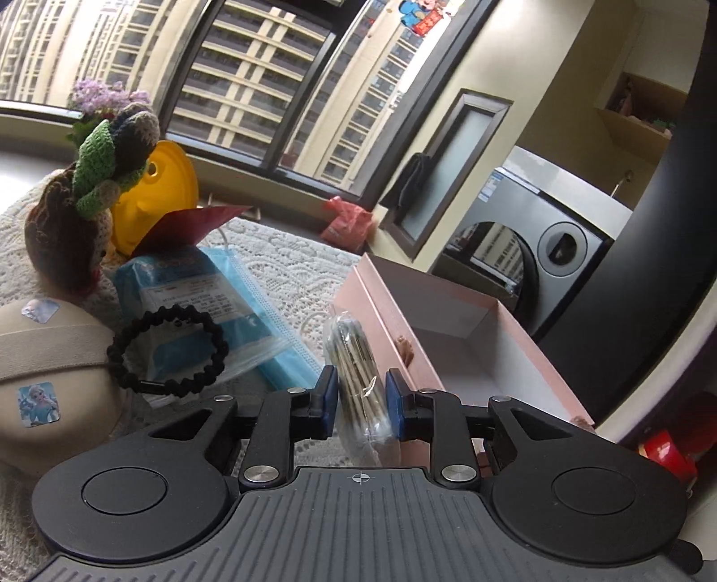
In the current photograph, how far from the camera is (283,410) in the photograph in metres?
0.086

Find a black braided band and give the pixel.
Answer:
(166,353)

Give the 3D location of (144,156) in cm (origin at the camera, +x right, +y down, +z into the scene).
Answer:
(-12.3, -7.9, 15.2)

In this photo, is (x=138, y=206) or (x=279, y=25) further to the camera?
(x=279, y=25)

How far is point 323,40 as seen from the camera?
142.8 centimetres

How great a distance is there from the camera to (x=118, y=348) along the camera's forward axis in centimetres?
12.7

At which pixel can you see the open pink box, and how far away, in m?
(489, 313), 0.389 m

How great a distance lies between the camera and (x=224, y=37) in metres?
1.249

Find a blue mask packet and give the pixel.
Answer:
(197, 295)

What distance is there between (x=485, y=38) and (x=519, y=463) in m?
2.243

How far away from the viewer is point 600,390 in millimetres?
760

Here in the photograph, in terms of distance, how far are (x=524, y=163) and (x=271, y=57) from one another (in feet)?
4.508

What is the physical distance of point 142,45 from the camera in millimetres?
1106

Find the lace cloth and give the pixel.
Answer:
(287, 259)

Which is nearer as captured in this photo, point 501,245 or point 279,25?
point 501,245

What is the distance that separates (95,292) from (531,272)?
1.100 meters

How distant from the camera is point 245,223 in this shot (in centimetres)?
37.0

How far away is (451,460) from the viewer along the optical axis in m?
0.064

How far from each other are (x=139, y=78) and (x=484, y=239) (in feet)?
6.234

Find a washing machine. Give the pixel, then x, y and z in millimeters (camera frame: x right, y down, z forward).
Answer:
[560,250], at (657, -144, 951)

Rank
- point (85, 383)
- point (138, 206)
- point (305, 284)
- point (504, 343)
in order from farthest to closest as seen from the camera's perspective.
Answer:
point (504, 343) → point (305, 284) → point (138, 206) → point (85, 383)

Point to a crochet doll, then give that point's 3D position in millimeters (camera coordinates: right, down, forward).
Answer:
(89,179), at (-150, -64, 133)

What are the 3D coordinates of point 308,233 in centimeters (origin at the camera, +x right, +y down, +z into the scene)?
(-29.3, -35.0, 189.5)
